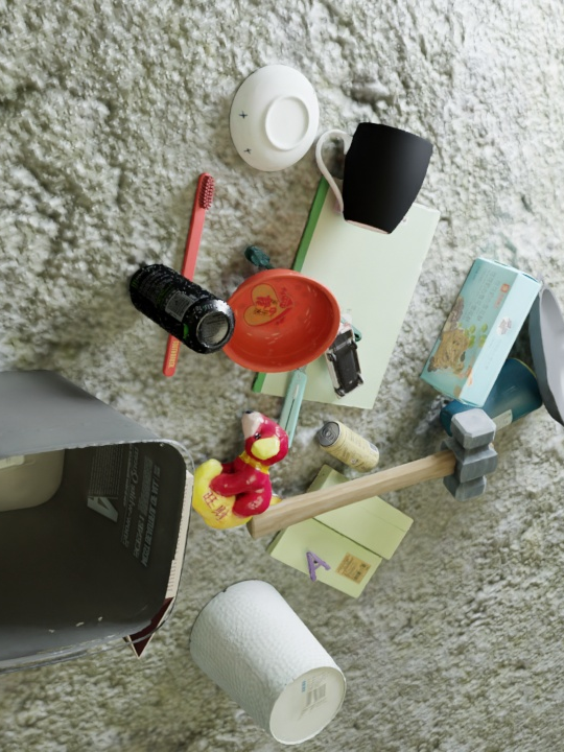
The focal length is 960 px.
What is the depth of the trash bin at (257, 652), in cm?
113.2
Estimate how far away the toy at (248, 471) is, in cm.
107.1
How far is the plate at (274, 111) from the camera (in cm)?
95.1
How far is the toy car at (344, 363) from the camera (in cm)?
108.8
